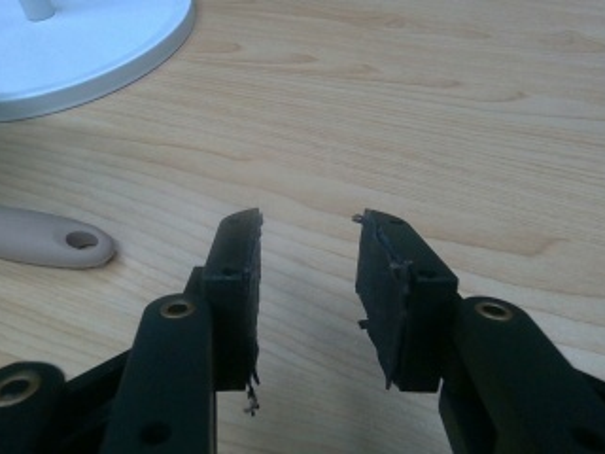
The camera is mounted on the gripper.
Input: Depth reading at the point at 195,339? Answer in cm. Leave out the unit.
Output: 6.3
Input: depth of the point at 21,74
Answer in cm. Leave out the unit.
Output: 22.7
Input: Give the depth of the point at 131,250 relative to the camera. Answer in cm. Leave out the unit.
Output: 16.5
